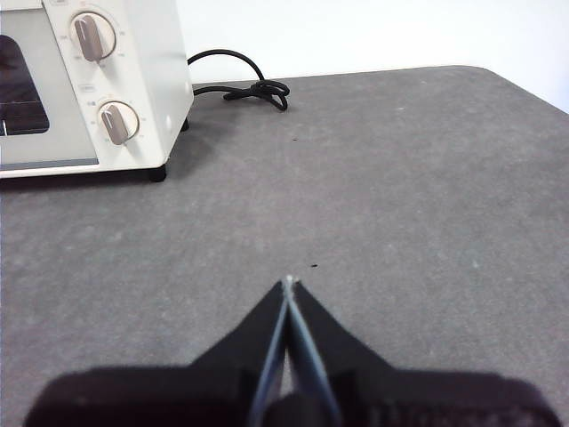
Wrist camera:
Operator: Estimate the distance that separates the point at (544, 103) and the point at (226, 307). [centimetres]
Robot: 56.9 cm.
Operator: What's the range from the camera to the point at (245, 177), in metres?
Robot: 0.443 m.
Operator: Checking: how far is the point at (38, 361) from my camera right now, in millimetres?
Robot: 252 mm.
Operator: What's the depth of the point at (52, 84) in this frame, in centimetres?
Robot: 35.6 cm.
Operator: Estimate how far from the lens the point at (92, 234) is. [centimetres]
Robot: 36.2 cm.
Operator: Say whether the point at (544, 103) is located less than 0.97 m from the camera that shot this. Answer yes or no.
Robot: Yes.
